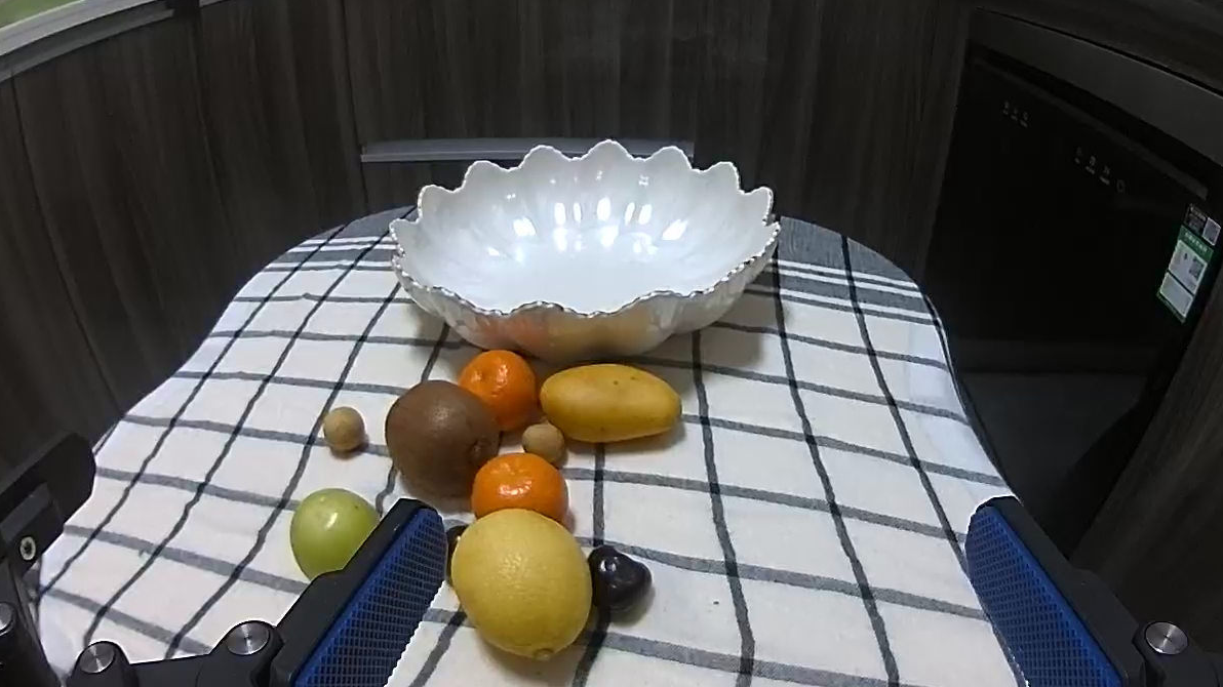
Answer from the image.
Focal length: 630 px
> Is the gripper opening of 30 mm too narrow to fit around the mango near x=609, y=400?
Yes
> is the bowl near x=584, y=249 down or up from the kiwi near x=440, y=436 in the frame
up
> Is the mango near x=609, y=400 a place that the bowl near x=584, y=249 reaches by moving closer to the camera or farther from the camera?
closer
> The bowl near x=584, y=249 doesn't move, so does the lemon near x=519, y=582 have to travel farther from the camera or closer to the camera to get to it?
farther
